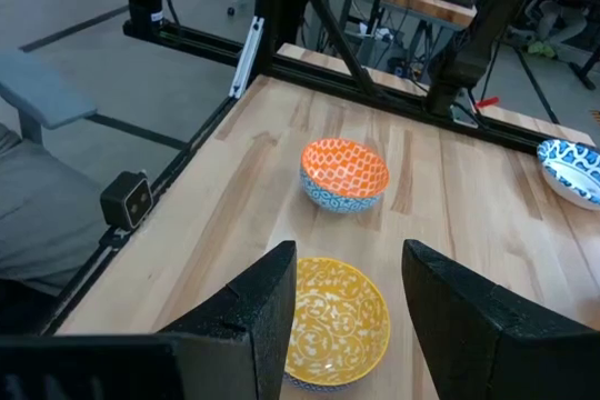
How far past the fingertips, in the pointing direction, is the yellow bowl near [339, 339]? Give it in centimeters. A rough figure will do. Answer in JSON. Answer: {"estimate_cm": 19}
